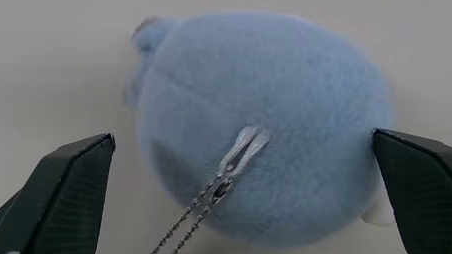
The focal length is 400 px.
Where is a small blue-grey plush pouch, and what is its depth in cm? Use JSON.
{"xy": [260, 122], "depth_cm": 9.7}
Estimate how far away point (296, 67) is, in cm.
10.0
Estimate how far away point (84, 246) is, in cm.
8.0
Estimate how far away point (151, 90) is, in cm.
11.1
